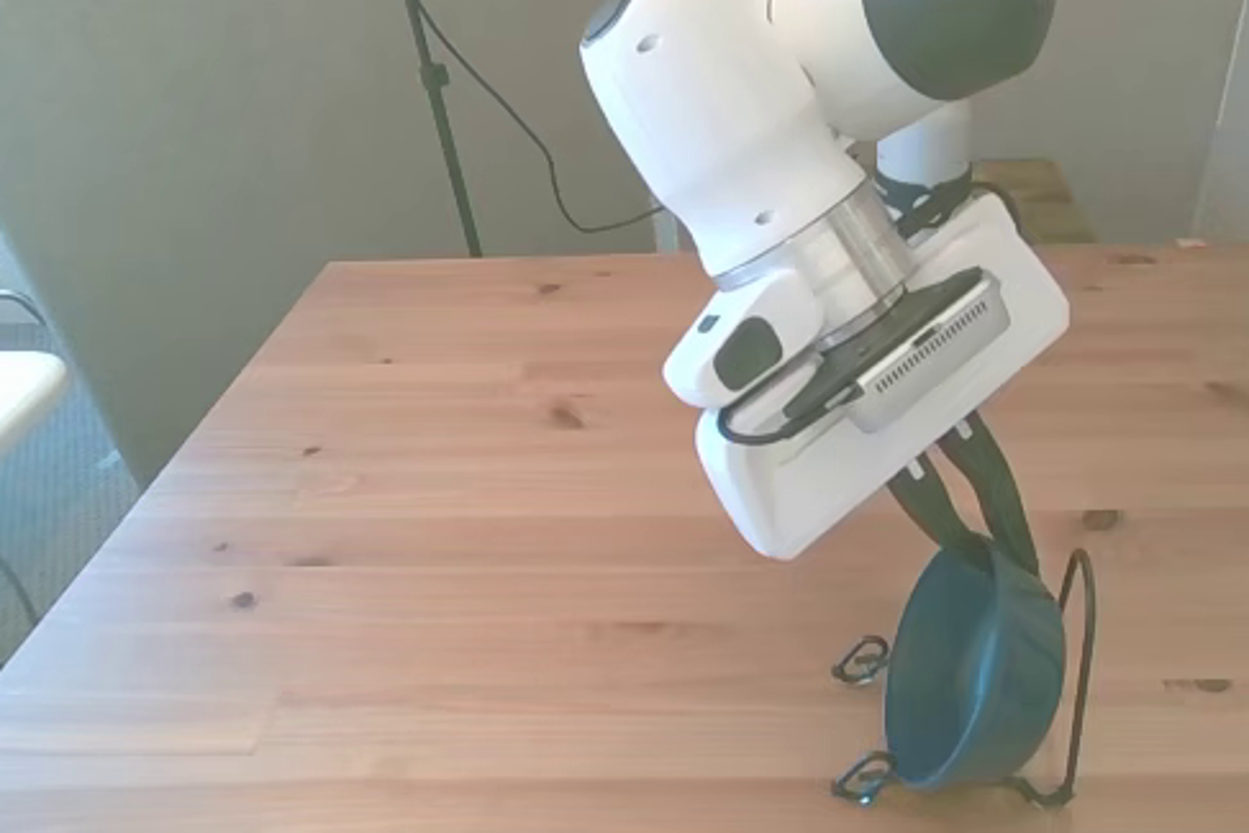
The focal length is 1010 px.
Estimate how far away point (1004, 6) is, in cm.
42.4
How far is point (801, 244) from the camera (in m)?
0.434
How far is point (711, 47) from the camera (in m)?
0.418
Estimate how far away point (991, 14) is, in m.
0.424
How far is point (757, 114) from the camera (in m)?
0.424
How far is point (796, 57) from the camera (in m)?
0.472
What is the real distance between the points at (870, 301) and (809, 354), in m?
0.038
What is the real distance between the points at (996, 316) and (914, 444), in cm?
7.5
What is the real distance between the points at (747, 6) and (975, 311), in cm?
17.9
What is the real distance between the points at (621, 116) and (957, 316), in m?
0.184
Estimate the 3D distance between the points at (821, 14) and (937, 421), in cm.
19.8
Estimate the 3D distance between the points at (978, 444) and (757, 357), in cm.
13.2
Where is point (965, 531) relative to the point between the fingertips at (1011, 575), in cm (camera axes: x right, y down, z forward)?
-2.8, -2.7, -2.2
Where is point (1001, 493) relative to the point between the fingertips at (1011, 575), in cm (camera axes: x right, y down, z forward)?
-0.9, -4.5, -1.6
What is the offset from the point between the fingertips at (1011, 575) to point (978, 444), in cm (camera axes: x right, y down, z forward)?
-2.1, -7.0, -2.0
